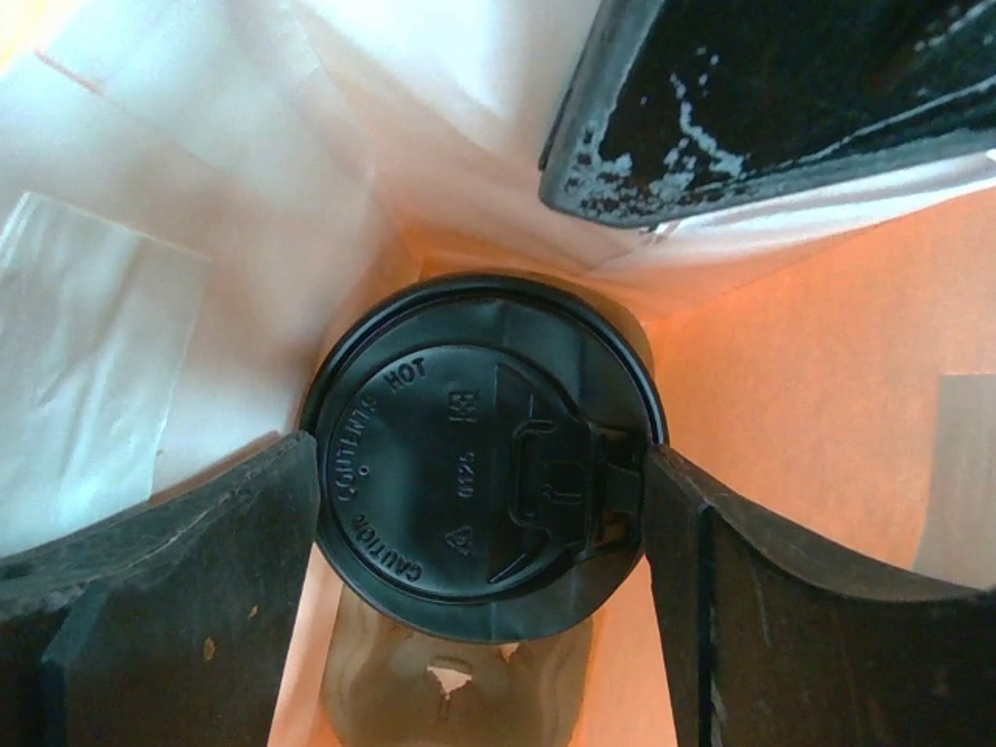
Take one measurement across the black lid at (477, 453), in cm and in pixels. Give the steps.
Real size ≈ 7.9 cm
Endpoints: (437, 633), (517, 279)
Apparent size = √((517 - 437)² + (633 - 279)²) = 363 px
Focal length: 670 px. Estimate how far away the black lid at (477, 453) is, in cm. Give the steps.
Distance = focal length × real size / apparent size = 670 × 7.9 / 363 = 14.6 cm
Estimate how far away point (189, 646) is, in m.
0.088
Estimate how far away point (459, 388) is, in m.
0.146
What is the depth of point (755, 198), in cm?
6.9
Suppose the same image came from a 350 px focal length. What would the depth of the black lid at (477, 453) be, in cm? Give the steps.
Distance = focal length × real size / apparent size = 350 × 7.9 / 363 = 7.6 cm
